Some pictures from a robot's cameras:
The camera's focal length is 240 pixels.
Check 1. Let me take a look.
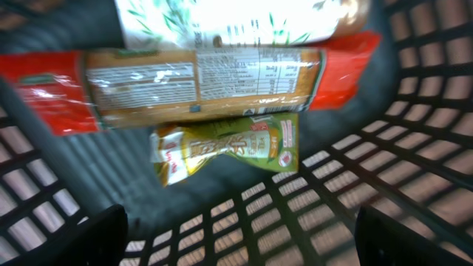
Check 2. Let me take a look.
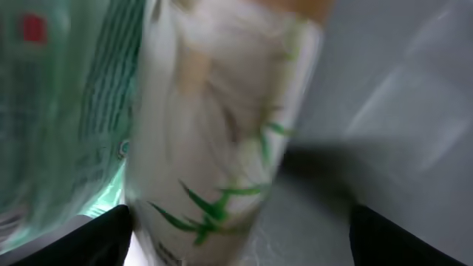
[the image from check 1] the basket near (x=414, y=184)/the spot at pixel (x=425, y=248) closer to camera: spot at pixel (x=425, y=248)
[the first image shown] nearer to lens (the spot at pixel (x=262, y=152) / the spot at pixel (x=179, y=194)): spot at pixel (x=262, y=152)
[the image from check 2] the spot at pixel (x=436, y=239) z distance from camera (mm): 96
